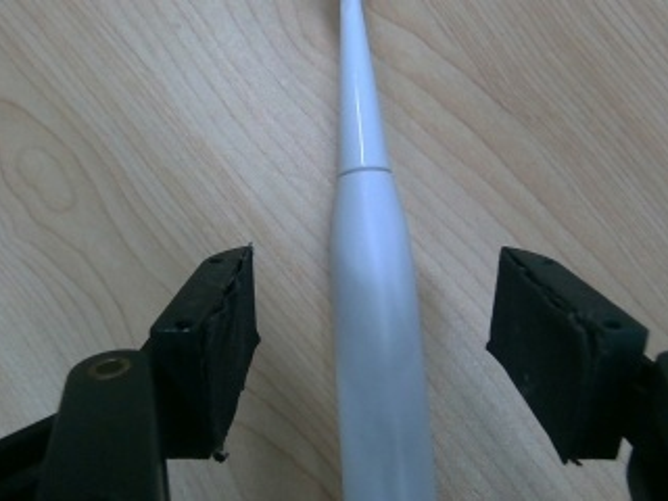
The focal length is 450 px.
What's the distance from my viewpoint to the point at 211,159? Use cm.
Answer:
about 14.6 centimetres
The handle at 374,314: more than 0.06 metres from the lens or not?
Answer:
yep
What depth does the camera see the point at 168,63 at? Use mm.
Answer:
about 149 millimetres
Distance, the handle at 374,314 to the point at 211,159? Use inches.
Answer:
about 2.9 inches
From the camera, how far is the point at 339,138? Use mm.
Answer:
about 136 millimetres
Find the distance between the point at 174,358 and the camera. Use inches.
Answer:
about 2.7 inches
